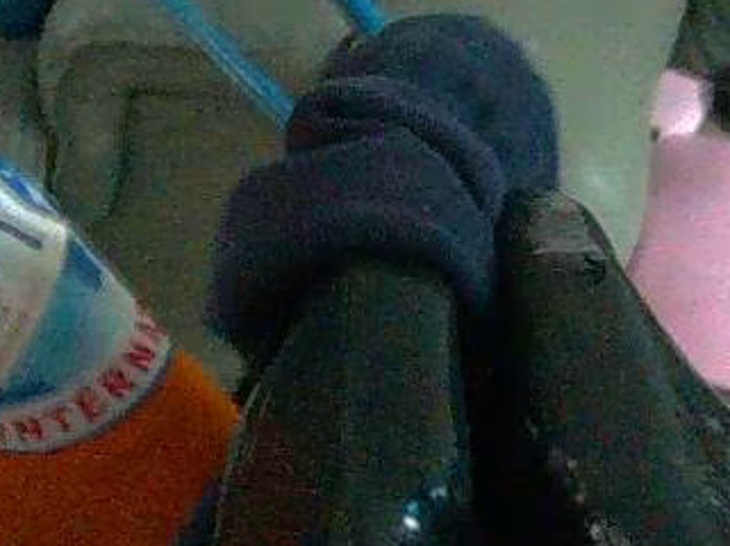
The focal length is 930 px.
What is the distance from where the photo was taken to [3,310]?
14.9 cm

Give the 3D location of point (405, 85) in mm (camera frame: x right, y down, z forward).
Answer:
(4, -19, 92)

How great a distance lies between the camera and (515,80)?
102mm

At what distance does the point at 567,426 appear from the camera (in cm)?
6.2

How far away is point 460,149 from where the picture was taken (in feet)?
0.28

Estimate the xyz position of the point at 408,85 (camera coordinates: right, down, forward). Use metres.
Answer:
(0.004, -0.019, 0.092)

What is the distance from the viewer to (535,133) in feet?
0.33

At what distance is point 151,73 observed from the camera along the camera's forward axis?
63.2 centimetres

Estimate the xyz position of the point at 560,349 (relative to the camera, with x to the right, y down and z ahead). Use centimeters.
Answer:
(1.4, 0.5, 6.6)

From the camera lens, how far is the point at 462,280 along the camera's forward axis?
2.85 inches

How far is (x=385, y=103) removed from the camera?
0.09 m

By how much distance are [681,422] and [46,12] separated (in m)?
0.68

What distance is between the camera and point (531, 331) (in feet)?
0.22
